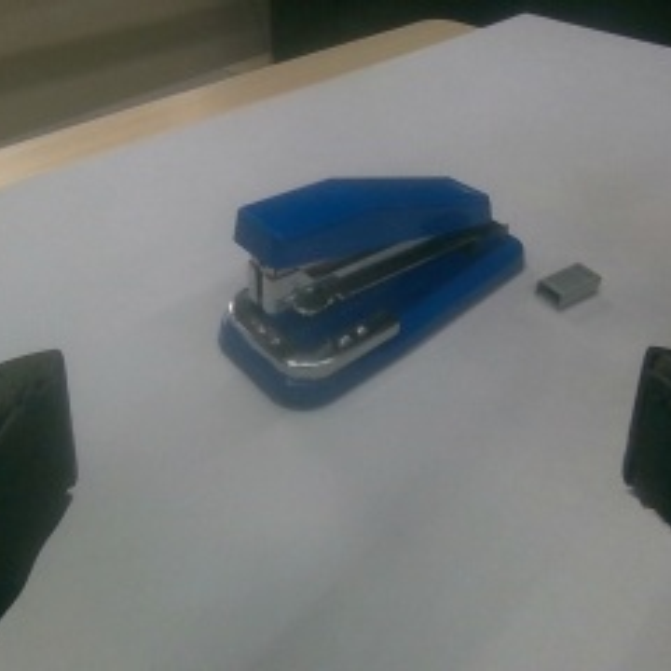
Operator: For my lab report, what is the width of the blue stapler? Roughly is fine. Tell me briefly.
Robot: Approximately 0.07 m.
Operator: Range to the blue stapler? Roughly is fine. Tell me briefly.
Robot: 0.23 m from the camera.
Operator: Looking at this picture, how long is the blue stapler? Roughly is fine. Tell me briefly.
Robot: Probably 0.11 m.
